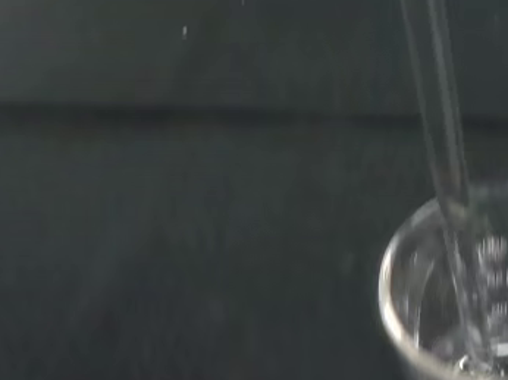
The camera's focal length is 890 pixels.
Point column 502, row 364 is 2.3 cm above the tabletop.
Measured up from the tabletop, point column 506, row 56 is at 0.0 cm.
